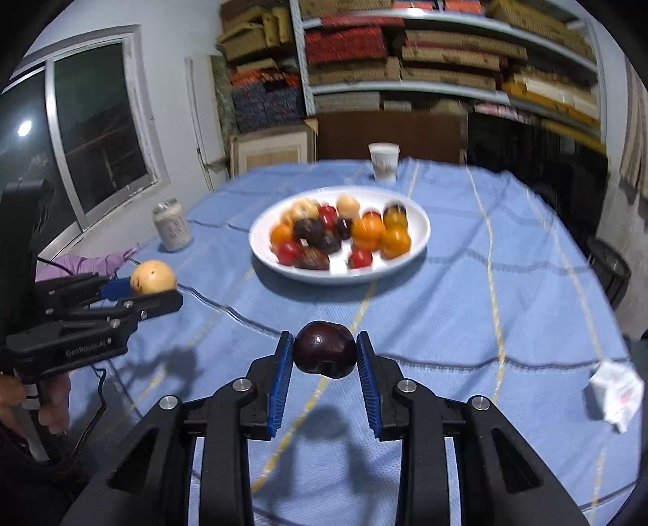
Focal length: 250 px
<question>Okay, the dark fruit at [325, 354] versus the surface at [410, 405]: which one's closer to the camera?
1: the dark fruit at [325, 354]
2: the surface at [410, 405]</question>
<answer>2</answer>
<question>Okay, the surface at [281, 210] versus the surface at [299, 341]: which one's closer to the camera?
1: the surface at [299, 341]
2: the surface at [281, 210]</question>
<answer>1</answer>
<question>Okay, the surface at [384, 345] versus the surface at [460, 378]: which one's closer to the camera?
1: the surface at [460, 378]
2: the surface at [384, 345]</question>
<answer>1</answer>
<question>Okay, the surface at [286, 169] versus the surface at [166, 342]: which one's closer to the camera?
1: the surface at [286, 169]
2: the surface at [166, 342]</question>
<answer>2</answer>
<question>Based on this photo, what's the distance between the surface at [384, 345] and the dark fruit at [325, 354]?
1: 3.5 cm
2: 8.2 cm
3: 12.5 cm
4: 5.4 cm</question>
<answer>3</answer>
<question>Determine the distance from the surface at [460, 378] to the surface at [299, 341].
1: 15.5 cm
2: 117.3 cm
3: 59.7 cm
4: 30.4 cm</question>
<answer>1</answer>
